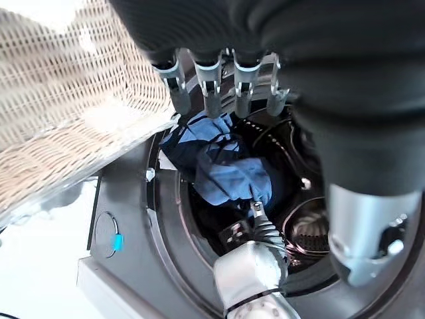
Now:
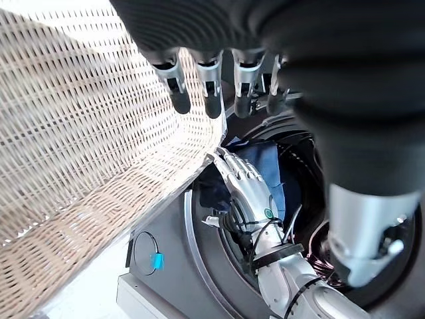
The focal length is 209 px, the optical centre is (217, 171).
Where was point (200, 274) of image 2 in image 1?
[159, 255]
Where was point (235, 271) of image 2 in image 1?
[195, 251]
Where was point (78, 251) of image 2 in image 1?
out of view
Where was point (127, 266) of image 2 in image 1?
[88, 248]
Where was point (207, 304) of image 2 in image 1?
[165, 286]
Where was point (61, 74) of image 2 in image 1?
out of view
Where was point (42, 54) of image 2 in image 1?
out of view
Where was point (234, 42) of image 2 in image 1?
on the gripper
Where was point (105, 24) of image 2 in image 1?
out of view
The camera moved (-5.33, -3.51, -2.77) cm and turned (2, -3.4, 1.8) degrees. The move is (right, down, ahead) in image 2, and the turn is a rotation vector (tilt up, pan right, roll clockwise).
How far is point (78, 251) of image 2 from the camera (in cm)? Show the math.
In image 1: out of view, so can't triangulate
Estimated depth ≈ 21.1 cm
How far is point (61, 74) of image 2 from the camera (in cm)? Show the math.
In image 1: out of view, so can't triangulate
Estimated depth ≈ 21.0 cm
